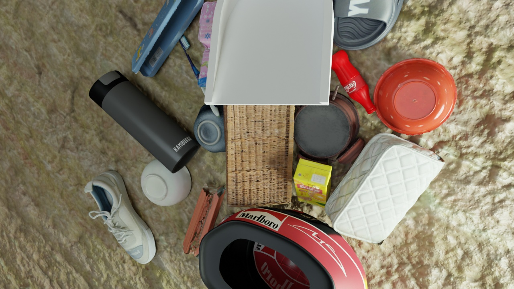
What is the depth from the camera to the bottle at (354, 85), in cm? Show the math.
Edges: (334, 54), (372, 112)
Physical size across the view ~ 12.1 cm
Apparent size = sqrt((372 - 334)**2 + (112 - 54)**2) = 69 px
Focal length ~ 370 px
Distance from the camera = focal length * physical size / apparent size = 370 * 12.1 / 69 = 64.9 cm
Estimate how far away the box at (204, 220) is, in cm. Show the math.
Edges: (219, 186), (196, 256)
Physical size across the view ~ 16.1 cm
Apparent size = sqrt((219 - 196)**2 + (256 - 186)**2) = 74 px
Distance from the camera = focal length * physical size / apparent size = 370 * 16.1 / 74 = 80.5 cm
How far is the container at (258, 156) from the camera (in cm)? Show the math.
Edges: (259, 105), (258, 206)
Physical size across the view ~ 18.3 cm
Apparent size = sqrt((259 - 258)**2 + (206 - 105)**2) = 101 px
Distance from the camera = focal length * physical size / apparent size = 370 * 18.3 / 101 = 67.0 cm
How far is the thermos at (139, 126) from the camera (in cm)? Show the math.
Edges: (99, 78), (189, 161)
Physical size across the view ~ 25.6 cm
Apparent size = sqrt((189 - 99)**2 + (161 - 78)**2) = 122 px
Distance from the camera = focal length * physical size / apparent size = 370 * 25.6 / 122 = 77.6 cm
